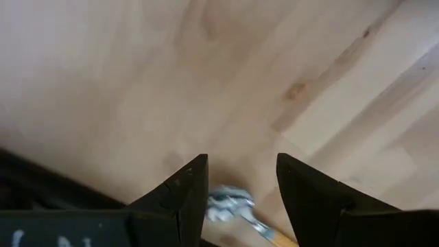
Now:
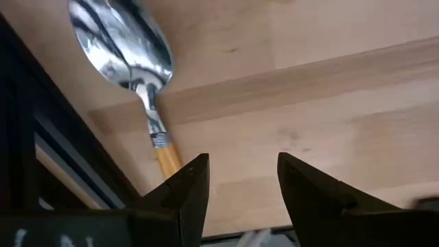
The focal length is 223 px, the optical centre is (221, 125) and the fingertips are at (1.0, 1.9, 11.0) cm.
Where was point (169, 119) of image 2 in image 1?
[264, 217]
